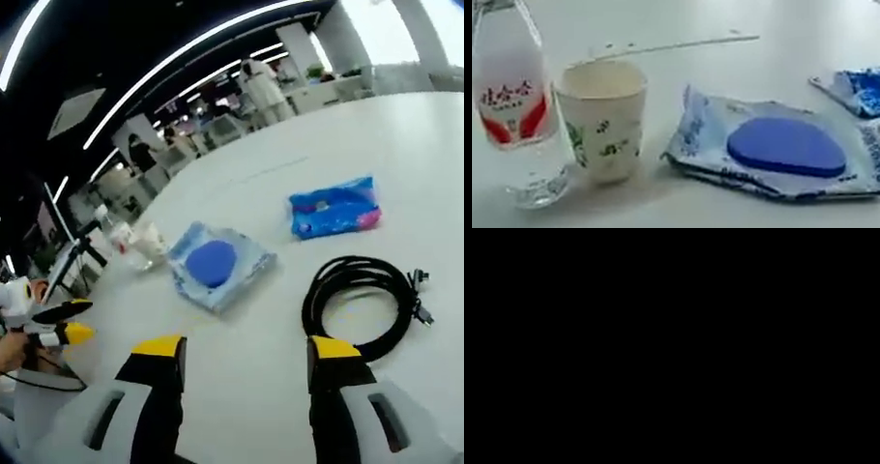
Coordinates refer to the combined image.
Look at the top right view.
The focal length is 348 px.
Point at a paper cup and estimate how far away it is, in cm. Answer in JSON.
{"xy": [601, 118], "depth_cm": 22.8}
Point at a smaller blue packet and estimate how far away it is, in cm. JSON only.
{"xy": [866, 89], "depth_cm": 42.4}
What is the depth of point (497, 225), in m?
0.23
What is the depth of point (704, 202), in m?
0.26
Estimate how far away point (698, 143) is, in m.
0.30
